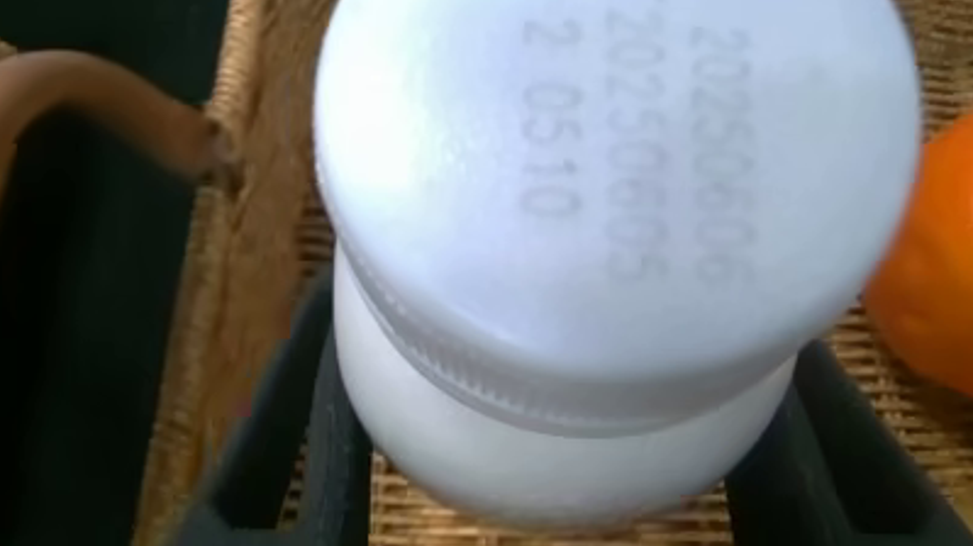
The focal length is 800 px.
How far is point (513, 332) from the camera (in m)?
0.061
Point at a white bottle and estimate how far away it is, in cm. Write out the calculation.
Pixel: (618, 130)
Endpoints: (325, 198), (905, 198)
Span in pixels = 905 − 325 = 580 px
True span ≈ 4.8 cm
Distance from the camera = focal length × true span ÷ span in pixels = 800 × 4.8 ÷ 580 = 6.6 cm
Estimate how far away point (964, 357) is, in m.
0.195
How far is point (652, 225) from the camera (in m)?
0.062
